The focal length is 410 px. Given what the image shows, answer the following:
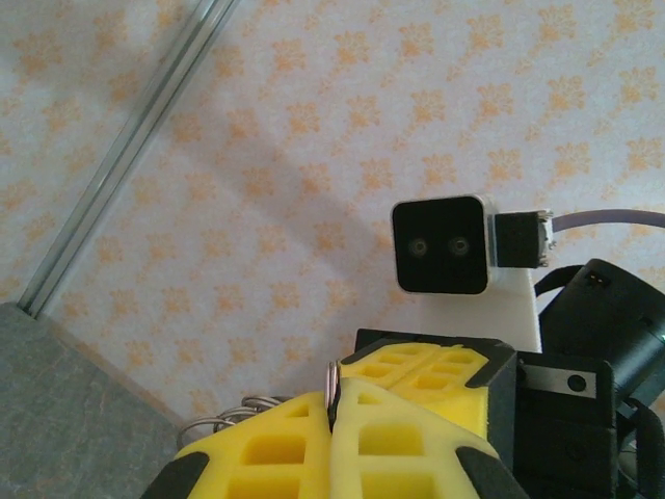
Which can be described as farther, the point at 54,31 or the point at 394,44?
the point at 394,44

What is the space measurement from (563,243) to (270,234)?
0.45 metres

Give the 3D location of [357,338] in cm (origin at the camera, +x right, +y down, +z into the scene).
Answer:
(1.4, 4.1, 19.1)

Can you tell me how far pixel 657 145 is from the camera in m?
0.57

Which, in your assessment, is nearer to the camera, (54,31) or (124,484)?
(54,31)

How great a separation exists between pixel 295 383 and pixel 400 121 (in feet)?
1.50

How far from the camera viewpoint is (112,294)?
706mm

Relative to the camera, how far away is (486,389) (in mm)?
108

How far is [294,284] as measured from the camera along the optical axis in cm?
66.9

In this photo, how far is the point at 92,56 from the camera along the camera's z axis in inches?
19.20

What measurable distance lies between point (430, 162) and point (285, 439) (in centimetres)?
59.1

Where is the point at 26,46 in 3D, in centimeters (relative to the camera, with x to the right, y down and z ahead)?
(-30.4, -20.6, 41.0)

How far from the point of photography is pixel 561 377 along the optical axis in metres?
0.15

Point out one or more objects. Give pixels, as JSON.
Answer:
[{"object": "keyring", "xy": [333, 377]}]

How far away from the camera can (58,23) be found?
421mm

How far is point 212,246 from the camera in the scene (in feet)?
2.21

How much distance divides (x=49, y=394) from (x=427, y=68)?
2.359 feet
